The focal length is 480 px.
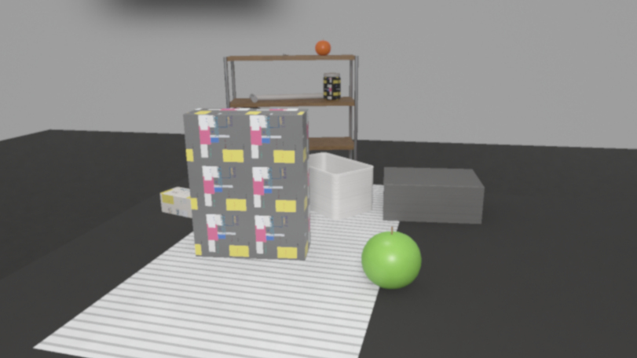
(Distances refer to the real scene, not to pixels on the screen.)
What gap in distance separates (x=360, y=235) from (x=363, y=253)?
0.183 m

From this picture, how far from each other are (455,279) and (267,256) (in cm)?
27.3

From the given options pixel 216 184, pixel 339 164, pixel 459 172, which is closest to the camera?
pixel 216 184

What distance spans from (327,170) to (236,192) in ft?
1.175

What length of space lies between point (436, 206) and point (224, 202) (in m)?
0.376

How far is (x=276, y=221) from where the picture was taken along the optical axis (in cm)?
70.0

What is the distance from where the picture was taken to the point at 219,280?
25.85 inches

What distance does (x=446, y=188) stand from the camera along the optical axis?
2.748 ft

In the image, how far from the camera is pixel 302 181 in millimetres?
680

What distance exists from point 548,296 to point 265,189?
40.1 cm

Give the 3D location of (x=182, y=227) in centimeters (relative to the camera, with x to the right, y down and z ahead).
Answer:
(-24.0, 8.5, 85.2)

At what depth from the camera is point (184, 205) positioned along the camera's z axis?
89.5 centimetres

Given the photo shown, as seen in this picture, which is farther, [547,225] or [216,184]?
[547,225]

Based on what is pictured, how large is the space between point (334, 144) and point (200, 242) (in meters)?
1.484

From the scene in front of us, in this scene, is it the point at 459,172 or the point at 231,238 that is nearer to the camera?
the point at 231,238

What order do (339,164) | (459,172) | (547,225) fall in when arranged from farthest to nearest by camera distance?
1. (339,164)
2. (459,172)
3. (547,225)

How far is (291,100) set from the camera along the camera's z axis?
7.053 ft

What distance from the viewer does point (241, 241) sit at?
0.715 metres

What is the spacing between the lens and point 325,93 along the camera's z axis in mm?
2161

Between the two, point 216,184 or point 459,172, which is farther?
point 459,172

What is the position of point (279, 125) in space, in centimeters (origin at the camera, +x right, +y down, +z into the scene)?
(-5.4, -7.4, 66.1)

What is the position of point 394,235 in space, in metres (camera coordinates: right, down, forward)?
(0.098, 0.072, 0.617)

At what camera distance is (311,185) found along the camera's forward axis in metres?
0.914
